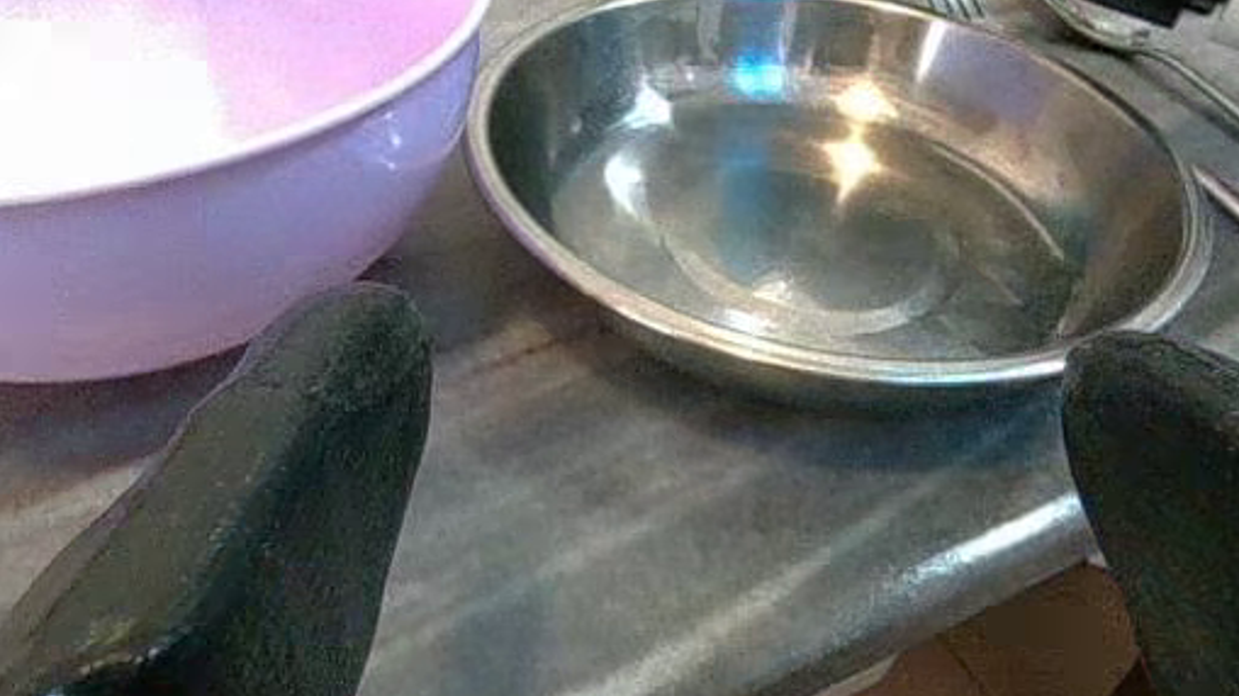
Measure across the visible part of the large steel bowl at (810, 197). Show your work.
True span ≈ 14.5 cm
Edge pixels: (488, 197), (1198, 197)
Span in the image = 1198 − 488 = 710 px
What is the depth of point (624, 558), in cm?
16.1
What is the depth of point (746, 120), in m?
0.255
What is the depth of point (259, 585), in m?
0.062
